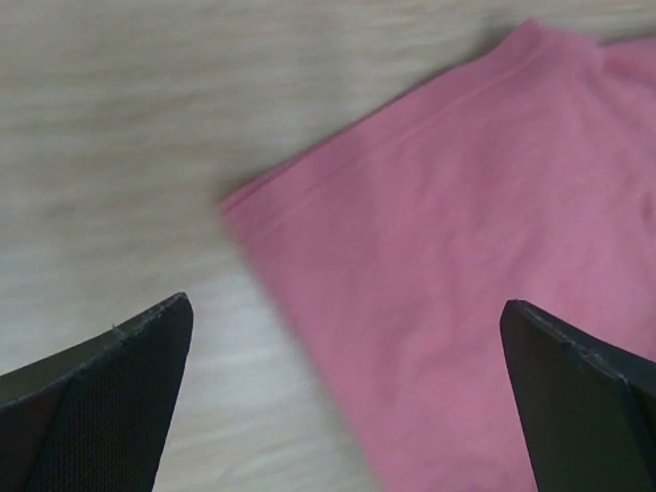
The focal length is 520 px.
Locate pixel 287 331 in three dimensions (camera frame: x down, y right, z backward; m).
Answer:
(0.046, -0.021, -0.281)

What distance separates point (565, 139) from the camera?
0.302 meters

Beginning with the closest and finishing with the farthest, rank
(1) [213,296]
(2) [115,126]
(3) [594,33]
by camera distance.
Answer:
(2) [115,126] → (1) [213,296] → (3) [594,33]

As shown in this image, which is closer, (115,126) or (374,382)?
(115,126)

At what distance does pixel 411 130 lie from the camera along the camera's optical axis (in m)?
0.279

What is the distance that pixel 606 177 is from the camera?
0.313 metres

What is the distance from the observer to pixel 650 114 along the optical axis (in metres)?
0.312

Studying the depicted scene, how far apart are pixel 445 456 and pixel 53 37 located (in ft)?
0.992

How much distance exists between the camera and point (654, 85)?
12.13 inches

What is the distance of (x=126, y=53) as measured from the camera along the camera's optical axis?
24.3 centimetres

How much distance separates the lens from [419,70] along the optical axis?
275 millimetres

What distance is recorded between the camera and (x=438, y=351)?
30.3cm

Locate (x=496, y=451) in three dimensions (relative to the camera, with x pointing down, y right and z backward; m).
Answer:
(0.130, 0.106, -0.320)

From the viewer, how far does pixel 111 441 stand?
10.0 centimetres

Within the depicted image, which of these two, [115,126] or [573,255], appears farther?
[573,255]

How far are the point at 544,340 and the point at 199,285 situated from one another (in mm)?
191

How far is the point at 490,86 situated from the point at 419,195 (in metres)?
0.073

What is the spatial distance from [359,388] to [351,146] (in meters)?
0.135

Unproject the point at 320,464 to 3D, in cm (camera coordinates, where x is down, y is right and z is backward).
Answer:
(12.5, -0.4, -29.8)

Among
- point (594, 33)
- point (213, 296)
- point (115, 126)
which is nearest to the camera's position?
point (115, 126)

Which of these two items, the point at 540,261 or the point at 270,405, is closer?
the point at 270,405

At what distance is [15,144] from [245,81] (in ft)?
0.349

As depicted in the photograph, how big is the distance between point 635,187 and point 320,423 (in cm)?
24.5
